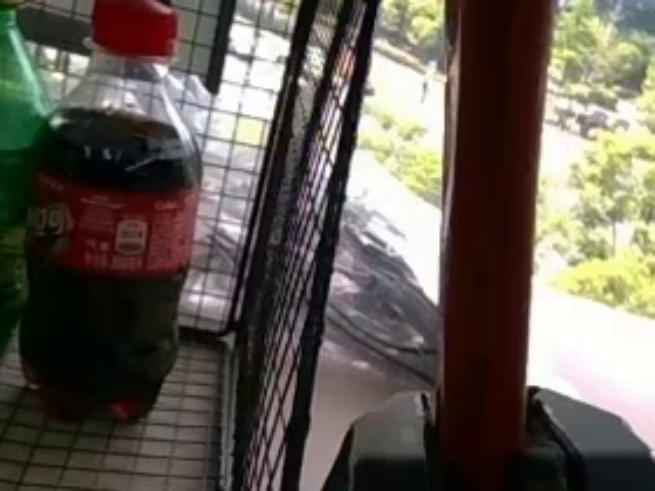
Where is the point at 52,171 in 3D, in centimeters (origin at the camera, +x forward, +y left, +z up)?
(32.6, 9.4, 2.5)

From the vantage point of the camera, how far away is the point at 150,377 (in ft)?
1.173

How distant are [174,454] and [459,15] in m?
0.303

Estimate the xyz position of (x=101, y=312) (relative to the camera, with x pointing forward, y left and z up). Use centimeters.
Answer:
(33.8, 8.1, -2.5)

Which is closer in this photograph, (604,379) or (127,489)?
(127,489)

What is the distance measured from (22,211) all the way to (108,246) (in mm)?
39

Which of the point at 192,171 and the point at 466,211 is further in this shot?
the point at 192,171

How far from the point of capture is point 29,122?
336 mm

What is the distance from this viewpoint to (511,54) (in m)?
0.073

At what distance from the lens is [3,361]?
1.252 ft

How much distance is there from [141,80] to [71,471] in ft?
0.460

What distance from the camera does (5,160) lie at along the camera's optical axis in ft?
1.092

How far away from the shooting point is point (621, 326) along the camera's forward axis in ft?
2.067

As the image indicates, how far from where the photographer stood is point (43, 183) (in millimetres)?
330

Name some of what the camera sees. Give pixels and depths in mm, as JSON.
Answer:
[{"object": "red shaft", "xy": [499, 129], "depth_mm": 73}]

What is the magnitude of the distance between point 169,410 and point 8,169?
115mm

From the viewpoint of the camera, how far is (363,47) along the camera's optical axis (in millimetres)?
196
